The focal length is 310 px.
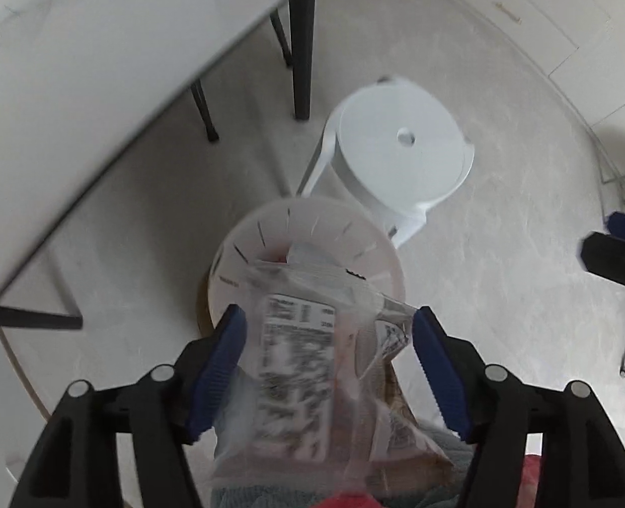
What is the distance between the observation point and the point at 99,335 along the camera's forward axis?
2.704 ft

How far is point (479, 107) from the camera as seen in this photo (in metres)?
1.104

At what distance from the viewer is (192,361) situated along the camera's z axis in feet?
0.281

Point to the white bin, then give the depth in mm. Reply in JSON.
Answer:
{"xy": [311, 226], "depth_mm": 488}

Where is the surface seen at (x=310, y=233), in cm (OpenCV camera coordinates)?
(-0.4, -3.4, 51.4)

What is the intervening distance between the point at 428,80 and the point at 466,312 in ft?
3.101

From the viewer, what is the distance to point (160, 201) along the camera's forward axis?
910 mm

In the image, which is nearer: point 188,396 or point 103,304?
point 188,396

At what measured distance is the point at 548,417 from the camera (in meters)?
0.061

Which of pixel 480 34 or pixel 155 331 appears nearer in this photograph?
pixel 155 331

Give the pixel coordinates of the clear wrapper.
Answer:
(304, 364)

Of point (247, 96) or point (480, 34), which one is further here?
point (480, 34)

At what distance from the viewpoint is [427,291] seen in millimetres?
949

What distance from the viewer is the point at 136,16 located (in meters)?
0.180

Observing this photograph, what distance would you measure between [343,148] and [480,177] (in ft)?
2.597

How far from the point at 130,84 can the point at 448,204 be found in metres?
1.034

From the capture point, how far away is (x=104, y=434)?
6.2cm

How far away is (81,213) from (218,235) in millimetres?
539

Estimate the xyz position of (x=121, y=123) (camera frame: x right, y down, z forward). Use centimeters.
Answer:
(-12.8, -8.4, 16.4)
